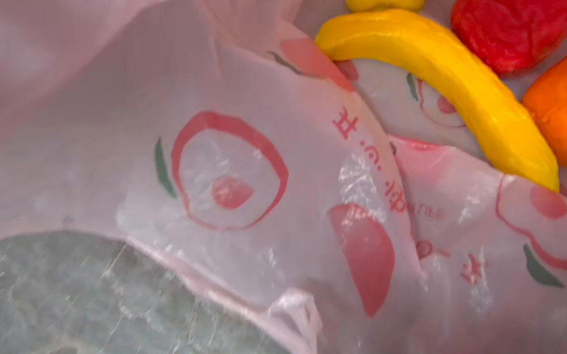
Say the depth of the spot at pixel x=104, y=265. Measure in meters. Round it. Approx. 0.22 meters
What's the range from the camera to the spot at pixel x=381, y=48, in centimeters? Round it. Approx. 23 centimeters
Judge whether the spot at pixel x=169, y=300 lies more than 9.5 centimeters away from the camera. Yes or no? Yes
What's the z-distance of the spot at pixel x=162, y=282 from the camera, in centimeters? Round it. Approx. 21 centimeters
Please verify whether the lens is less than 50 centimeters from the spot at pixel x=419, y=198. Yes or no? Yes
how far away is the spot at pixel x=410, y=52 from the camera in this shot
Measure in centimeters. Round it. Approx. 23 centimeters
